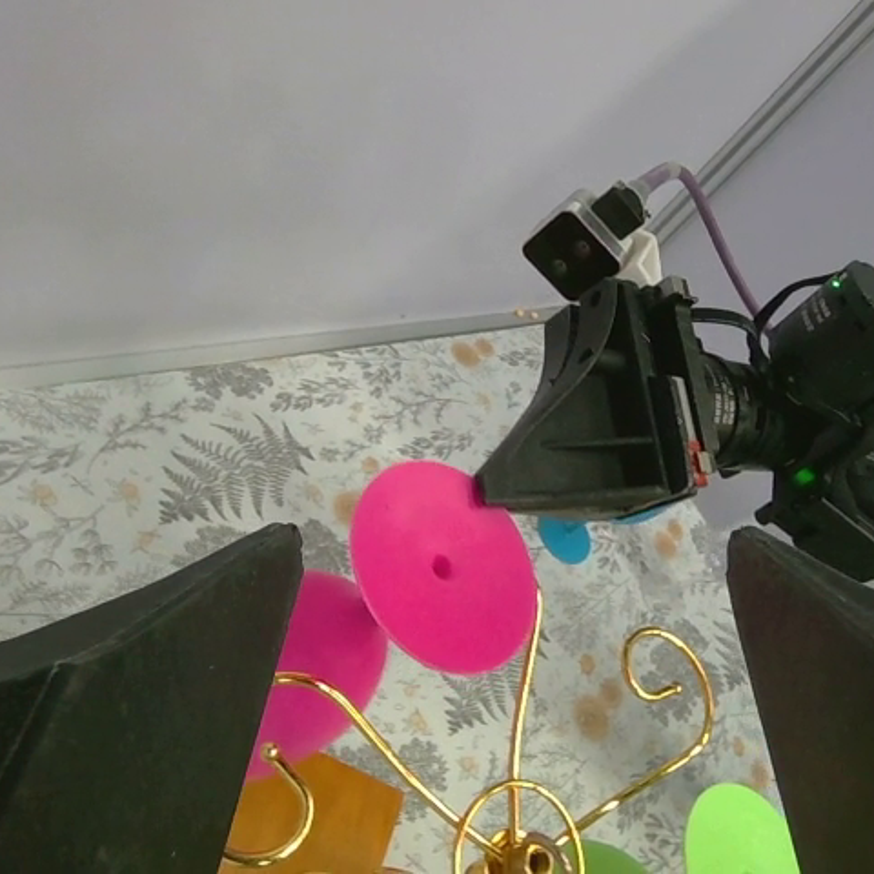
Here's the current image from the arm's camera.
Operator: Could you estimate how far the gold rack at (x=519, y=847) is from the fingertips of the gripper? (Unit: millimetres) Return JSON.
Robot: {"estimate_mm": 162}
